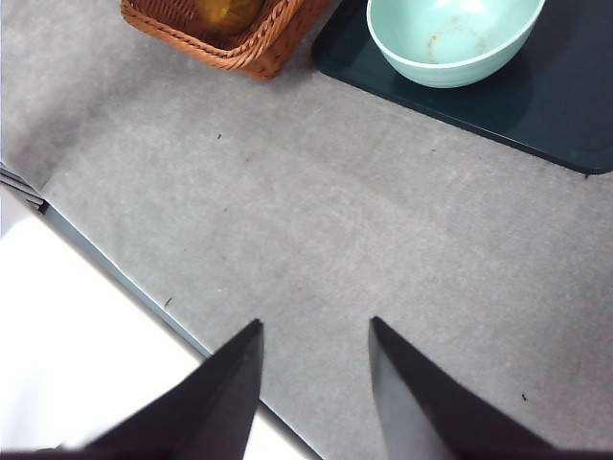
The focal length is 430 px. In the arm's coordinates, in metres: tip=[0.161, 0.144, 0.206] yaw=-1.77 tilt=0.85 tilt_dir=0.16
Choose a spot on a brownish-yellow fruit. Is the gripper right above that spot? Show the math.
Brownish-yellow fruit: at (222, 16)
Going straight down, the gripper lands at: (418, 382)
Offset right in the image ≈ -0.140 m
Offset up in the image ≈ 0.315 m
Image right, in the arm's axes = (cos(yaw), sin(yaw)) = (cos(-1.77), sin(-1.77)) = (-0.198, -0.980)
Image up, in the arm's axes = (-sin(yaw), cos(yaw)) = (0.980, -0.198)
Move = offset right × image right + offset up × image up = -0.140 × (-0.198, -0.980) + 0.315 × (0.980, -0.198) = (0.336, 0.075) m
New position = tip + move = (0.161, 0.144) + (0.336, 0.075) = (0.497, 0.219) m
Distance to move = √(0.336² + 0.075²) = 0.344 m
Lined up (within 0.02 m)? 0.344 ≥ 0.02, so no
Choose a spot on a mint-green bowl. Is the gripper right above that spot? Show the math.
Mint-green bowl: at (443, 43)
Going straight down, the gripper lands at: (418, 382)
Offset right in the image ≈ 0.046 m
Offset up in the image ≈ 0.258 m
Image right, in the arm's axes = (cos(yaw), sin(yaw)) = (cos(-1.77), sin(-1.77)) = (-0.198, -0.980)
Image up, in the arm's axes = (-sin(yaw), cos(yaw)) = (0.980, -0.198)
Move = offset right × image right + offset up × image up = 0.046 × (-0.198, -0.980) + 0.258 × (0.980, -0.198) = (0.244, -0.096) m
New position = tip + move = (0.161, 0.144) + (0.244, -0.096) = (0.405, 0.048) m
Distance to move = √(0.244² + (-0.096)²) = 0.262 m
Lined up (within 0.02 m)? 0.262 ≥ 0.02, so no
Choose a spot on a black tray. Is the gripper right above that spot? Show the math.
Black tray: at (546, 105)
Going straight down, the gripper lands at: (418, 382)
Offset right in the image ≈ 0.109 m
Offset up in the image ≈ 0.184 m
Image right, in the arm's axes = (cos(yaw), sin(yaw)) = (cos(-1.77), sin(-1.77)) = (-0.198, -0.980)
Image up, in the arm's axes = (-sin(yaw), cos(yaw)) = (0.980, -0.198)
Move = offset right × image right + offset up × image up = 0.109 × (-0.198, -0.980) + 0.184 × (0.980, -0.198) = (0.159, -0.143) m
New position = tip + move = (0.161, 0.144) + (0.159, -0.143) = (0.320, 0.001) m
Distance to move = √(0.159² + (-0.143)²) = 0.214 m
Lined up (within 0.02 m)? 0.214 ≥ 0.02, so no
